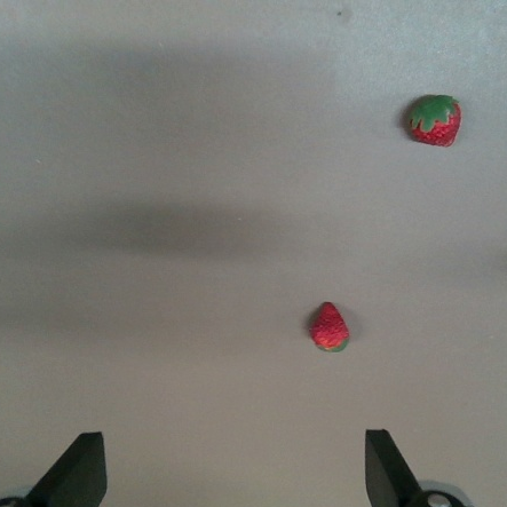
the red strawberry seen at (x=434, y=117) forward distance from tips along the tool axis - 127 mm.
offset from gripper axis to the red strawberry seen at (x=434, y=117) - 117 mm to the right / 145 mm up.
